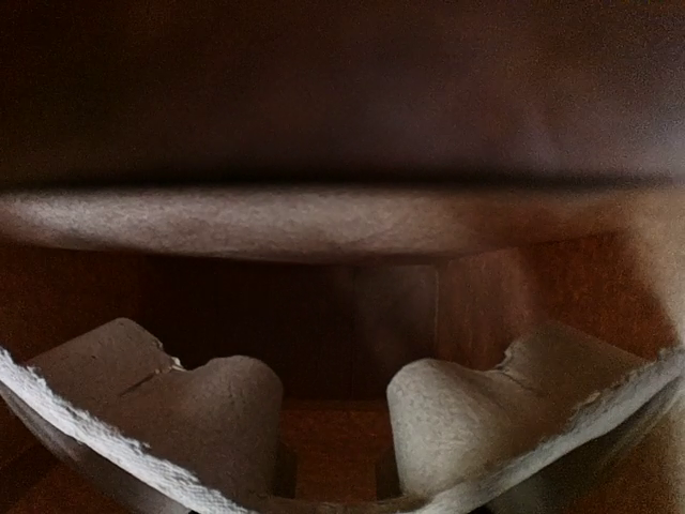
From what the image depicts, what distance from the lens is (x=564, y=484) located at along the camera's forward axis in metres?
0.065

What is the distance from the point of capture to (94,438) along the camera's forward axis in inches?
2.00

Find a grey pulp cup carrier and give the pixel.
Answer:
(162, 396)

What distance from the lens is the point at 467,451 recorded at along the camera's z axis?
58mm

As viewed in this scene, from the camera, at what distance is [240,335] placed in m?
0.266

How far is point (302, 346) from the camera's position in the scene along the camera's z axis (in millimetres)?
271

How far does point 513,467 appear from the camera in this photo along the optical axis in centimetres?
5.2

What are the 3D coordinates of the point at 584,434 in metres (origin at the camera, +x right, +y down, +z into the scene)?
(0.050, 0.036, 0.055)

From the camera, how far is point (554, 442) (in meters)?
0.054

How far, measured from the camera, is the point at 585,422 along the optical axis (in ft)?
0.178
